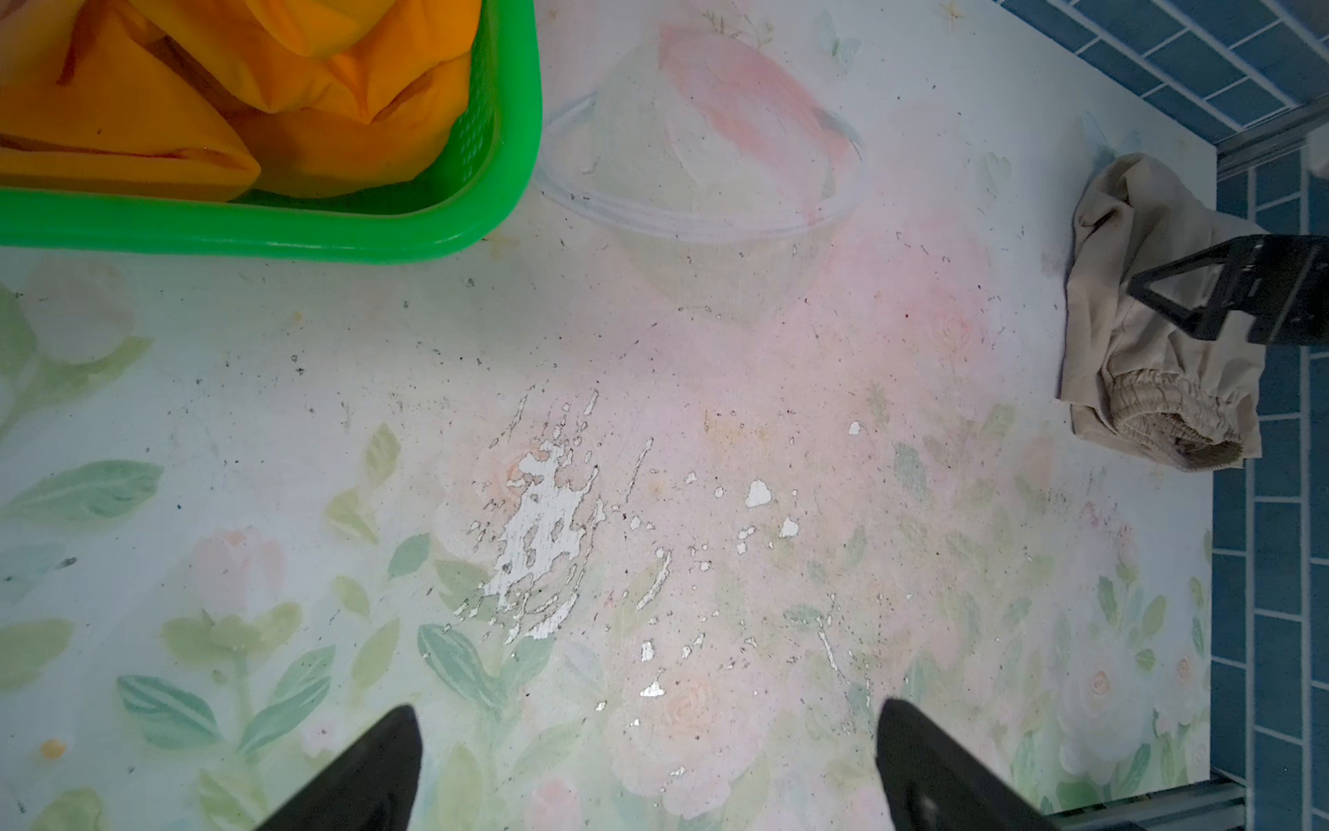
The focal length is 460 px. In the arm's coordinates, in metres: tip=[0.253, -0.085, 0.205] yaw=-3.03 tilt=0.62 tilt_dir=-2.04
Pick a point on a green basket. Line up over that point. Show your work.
Green basket: at (412, 220)
Where the gripper would land: (521, 560)
Error right in the image ~ -0.052 m
Error up in the image ~ 0.136 m
Image right, in the arm's axes = (cos(yaw), sin(yaw)) = (cos(-3.03), sin(-3.03)) = (-0.994, -0.111)
Image up, in the arm's axes = (-sin(yaw), cos(yaw)) = (0.111, -0.994)
Move = error right * image right + error up * image up = -0.052 * (-0.994, -0.111) + 0.136 * (0.111, -0.994) = (0.067, -0.129) m
New position = tip + move = (0.253, -0.085) + (0.067, -0.129) = (0.320, -0.214) m
Length of the move = sqrt(0.067**2 + (-0.129)**2) = 0.145 m
Lined up to begin with (within 0.02 m)? 0.145 >= 0.02, so no
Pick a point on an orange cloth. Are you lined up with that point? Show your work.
Orange cloth: at (113, 131)
Where the gripper would land: (521, 560)
Error right in the image ~ -0.146 m
Error up in the image ~ 0.159 m
Image right, in the arm's axes = (cos(yaw), sin(yaw)) = (cos(-3.03), sin(-3.03)) = (-0.994, -0.111)
Image up, in the arm's axes = (-sin(yaw), cos(yaw)) = (0.111, -0.994)
Move = error right * image right + error up * image up = -0.146 * (-0.994, -0.111) + 0.159 * (0.111, -0.994) = (0.163, -0.142) m
New position = tip + move = (0.253, -0.085) + (0.163, -0.142) = (0.416, -0.227) m
Length of the move = sqrt(0.163**2 + (-0.142)**2) = 0.216 m
Lined up (within 0.02 m)? 0.216 >= 0.02, so no
